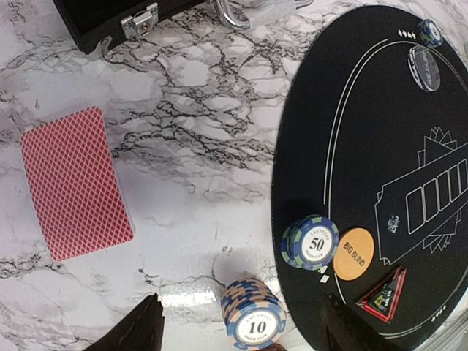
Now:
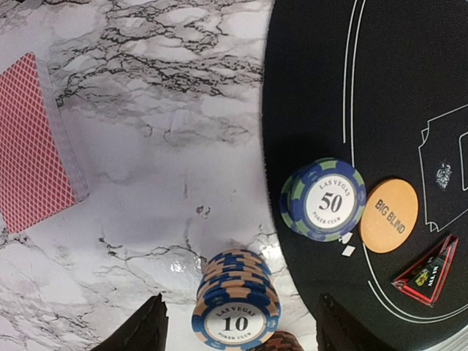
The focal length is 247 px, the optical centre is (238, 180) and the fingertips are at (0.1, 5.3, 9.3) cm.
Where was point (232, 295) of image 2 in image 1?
[258, 305]
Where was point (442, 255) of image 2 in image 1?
[394, 282]
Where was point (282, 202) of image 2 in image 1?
[283, 244]
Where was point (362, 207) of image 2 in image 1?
[336, 247]
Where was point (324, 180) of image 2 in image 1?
[313, 229]
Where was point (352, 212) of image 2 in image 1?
[330, 250]
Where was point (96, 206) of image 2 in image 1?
[141, 243]
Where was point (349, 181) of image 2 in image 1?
[329, 230]
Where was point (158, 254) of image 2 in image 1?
[188, 282]
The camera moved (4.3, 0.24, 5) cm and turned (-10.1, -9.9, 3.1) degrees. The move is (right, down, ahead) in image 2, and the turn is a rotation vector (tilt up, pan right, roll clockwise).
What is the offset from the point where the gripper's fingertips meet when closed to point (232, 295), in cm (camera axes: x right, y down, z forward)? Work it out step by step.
Match in image 1: (258, 305)
Lens distortion: large, but it has little effect on this depth
With the camera's turn undone = (258, 305) rotated by (10.1, 9.9, -3.1) degrees = (305, 255)
Shift in x = 305 - 232 = 73 px
Pixels from centre = 305 - 238 = 67 px
Depth = (focal length · move right - pixels from centre · move ahead) / shift = (247 · 4.3 - 67 · 5) / 73 = (1062.1 - 335) / 73 = 727.1 / 73 = 10.0 cm
Right of the camera ≈ -0.3 cm
Down from the camera ≈ 5.0 cm
Offset = (right, down, depth) - fingertips = (-0.3, 5.0, 10.0) - (0.1, 5.3, 9.3) = (-0.4, -0.3, 0.7) cm
If I closed now, would that point be between the fingertips? maybe
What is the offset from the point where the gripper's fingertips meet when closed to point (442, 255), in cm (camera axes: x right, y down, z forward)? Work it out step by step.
Match in image 1: (394, 282)
Lens distortion: too large to triangulate
Estimated depth ≈ 14.4 cm
Right of the camera ≈ 16.2 cm
Down from the camera ≈ 6.0 cm
Offset = (right, down, depth) - fingertips = (16.2, 6.0, 14.4) - (0.1, 5.3, 9.3) = (16.1, 0.7, 5.1) cm
If I closed now, would that point be between the fingertips? no
